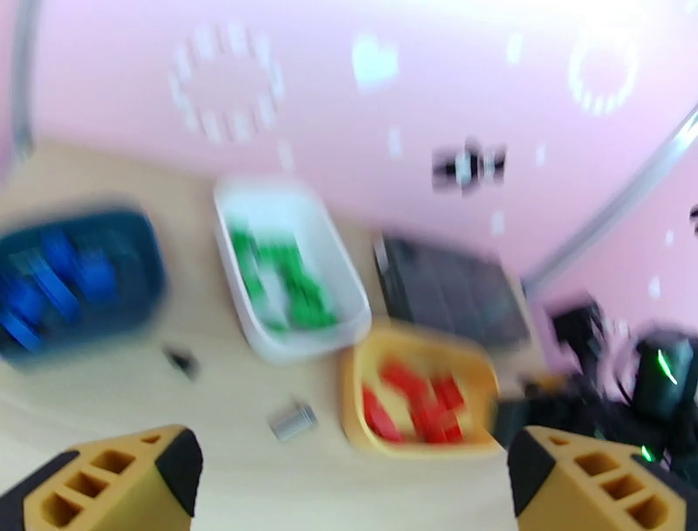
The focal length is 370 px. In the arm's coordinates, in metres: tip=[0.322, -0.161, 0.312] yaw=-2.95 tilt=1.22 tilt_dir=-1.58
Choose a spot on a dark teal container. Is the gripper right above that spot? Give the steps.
Dark teal container: at (132, 262)
Going straight down, the gripper lands at: (207, 492)
Error right in the image ≈ -0.148 m
Error up in the image ≈ 0.248 m
Image right, in the arm's axes = (cos(yaw), sin(yaw)) = (cos(-2.95), sin(-2.95)) = (-0.982, -0.190)
Image up, in the arm's axes = (-sin(yaw), cos(yaw)) = (0.190, -0.982)
Move = error right × image right + error up × image up = -0.148 × (-0.982, -0.190) + 0.248 × (0.190, -0.982) = (0.192, -0.215) m
Target = tip + move = (0.322, -0.161) + (0.192, -0.215) = (0.514, -0.376) m
Length of the move = √(0.192² + (-0.215)²) = 0.288 m
Lined up (within 0.02 m)? 0.288 ≥ 0.02, so no
